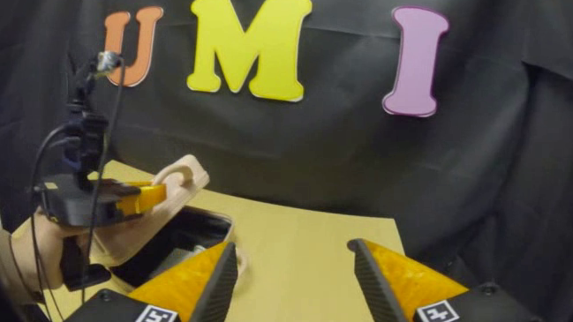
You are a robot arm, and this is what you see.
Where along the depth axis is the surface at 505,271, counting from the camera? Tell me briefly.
74.2cm or so.

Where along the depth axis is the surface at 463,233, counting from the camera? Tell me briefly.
89.0cm or so.

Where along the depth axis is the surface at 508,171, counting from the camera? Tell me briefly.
80.9cm or so.

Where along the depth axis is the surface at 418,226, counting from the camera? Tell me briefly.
88.9cm or so.

